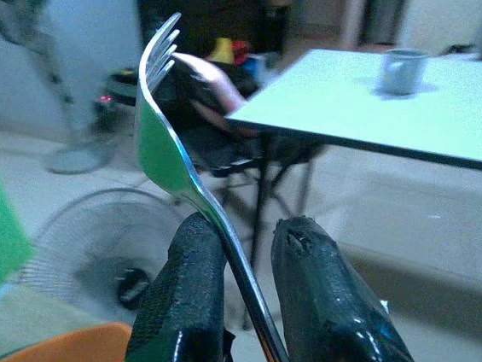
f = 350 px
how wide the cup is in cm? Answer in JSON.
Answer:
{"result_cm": 7.9}
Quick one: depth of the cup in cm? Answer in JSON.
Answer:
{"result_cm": 71.1}
